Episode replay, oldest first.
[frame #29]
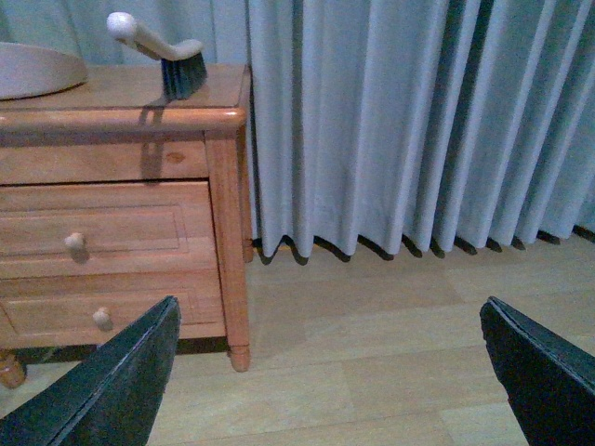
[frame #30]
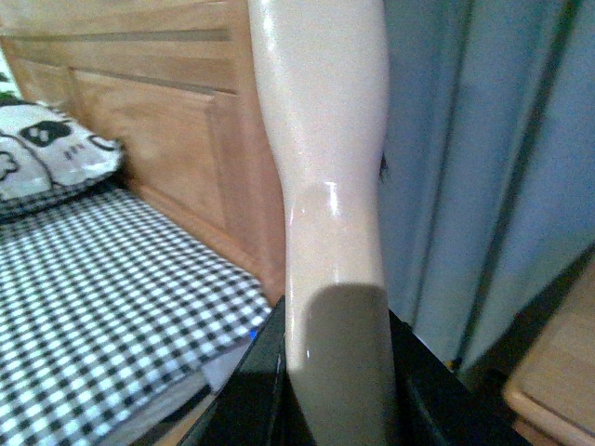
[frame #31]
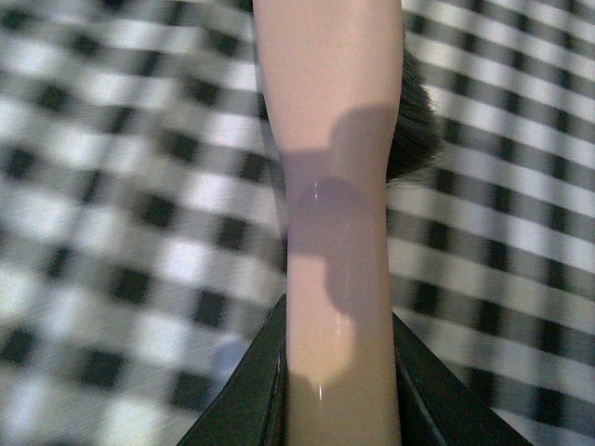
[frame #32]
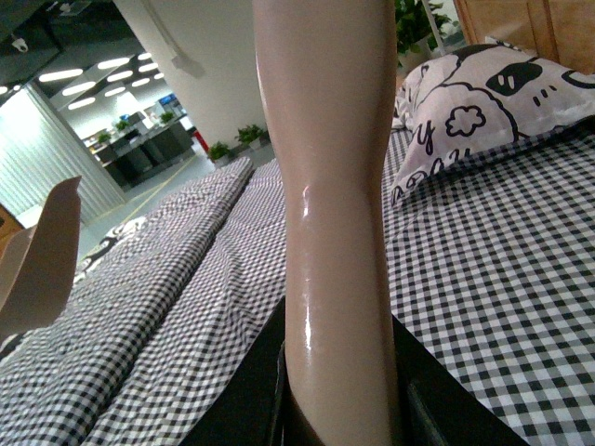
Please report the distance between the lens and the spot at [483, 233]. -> 60.2cm.
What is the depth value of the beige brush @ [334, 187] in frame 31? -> 8.5cm.
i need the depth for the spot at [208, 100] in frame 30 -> 47.3cm.
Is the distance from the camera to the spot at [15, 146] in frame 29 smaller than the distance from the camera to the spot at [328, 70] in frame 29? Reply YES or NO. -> YES.
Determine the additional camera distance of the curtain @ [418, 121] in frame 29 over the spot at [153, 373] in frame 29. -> 73.0cm.
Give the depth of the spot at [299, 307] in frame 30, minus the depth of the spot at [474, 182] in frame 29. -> -83.9cm.
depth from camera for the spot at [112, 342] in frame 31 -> 11.0cm.
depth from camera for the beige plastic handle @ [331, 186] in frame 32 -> 8.3cm.
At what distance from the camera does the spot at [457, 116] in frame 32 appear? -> 70.6cm.
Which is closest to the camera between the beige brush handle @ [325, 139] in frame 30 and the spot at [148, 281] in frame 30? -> The beige brush handle @ [325, 139] in frame 30.
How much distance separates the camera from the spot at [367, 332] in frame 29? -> 85.9cm.
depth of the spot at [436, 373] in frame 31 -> 7.1cm.
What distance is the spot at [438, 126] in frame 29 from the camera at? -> 81.4cm.
